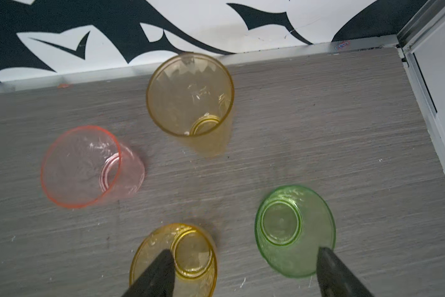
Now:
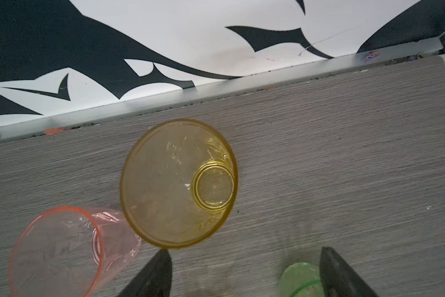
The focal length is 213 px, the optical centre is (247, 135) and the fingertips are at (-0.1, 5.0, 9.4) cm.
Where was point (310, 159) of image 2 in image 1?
[289, 119]
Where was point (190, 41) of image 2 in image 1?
[198, 13]
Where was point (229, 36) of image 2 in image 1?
[228, 13]
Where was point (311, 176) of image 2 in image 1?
[289, 132]
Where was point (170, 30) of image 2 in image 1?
[182, 1]
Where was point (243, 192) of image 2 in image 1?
[233, 142]
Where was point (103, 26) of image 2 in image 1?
out of view
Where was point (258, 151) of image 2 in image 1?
[247, 111]
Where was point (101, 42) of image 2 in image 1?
[124, 4]
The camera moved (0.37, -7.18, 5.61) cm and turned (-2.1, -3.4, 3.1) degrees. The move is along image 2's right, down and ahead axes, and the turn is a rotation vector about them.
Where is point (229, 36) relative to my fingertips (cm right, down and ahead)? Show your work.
Match in image 1: (228, 13)
Lens distortion: small, but non-square pixels can throw off triangulation
Depth ~ 26.3 cm
Right of the camera ~ -2.2 cm
Down from the camera ~ -11.4 cm
Offset = (right, down, depth) - fingertips = (-2.2, -11.4, 26.3) - (-0.1, 5.0, 9.4) = (-2.1, -16.4, 16.9) cm
Between the fingers? no
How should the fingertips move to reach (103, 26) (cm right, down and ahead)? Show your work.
Match in image 1: out of view, so can't triangulate
Depth ~ 21.9 cm
Right of the camera ~ -14.8 cm
Down from the camera ~ -10.5 cm
Offset = (right, down, depth) - fingertips = (-14.8, -10.5, 21.9) - (-0.1, 5.0, 9.4) = (-14.7, -15.5, 12.5) cm
Between the fingers? no
